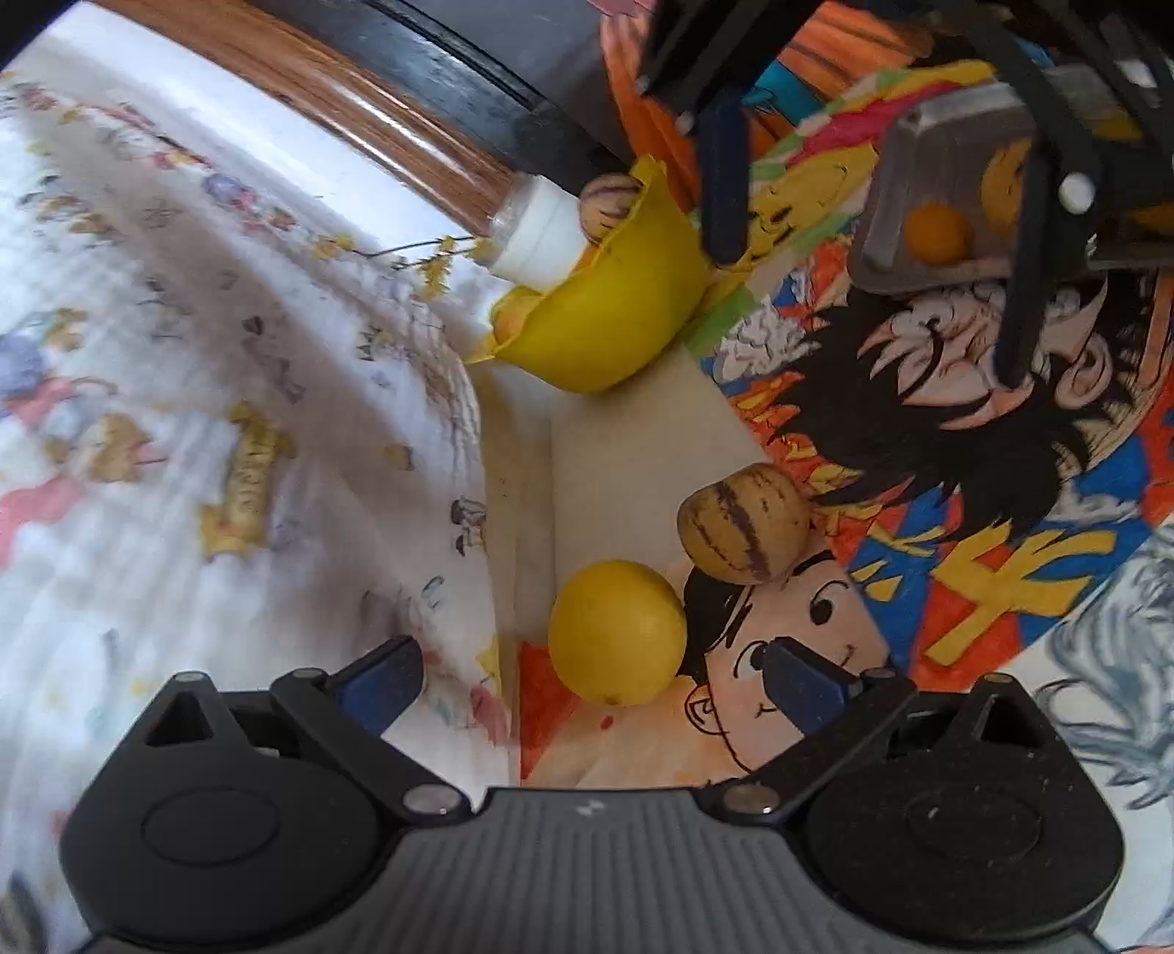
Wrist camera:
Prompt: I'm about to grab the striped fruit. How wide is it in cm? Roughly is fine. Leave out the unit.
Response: 5

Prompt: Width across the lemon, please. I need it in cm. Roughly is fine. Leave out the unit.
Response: 5

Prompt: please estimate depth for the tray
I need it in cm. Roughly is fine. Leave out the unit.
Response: 23

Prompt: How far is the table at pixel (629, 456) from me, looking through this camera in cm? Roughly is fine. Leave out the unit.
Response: 35

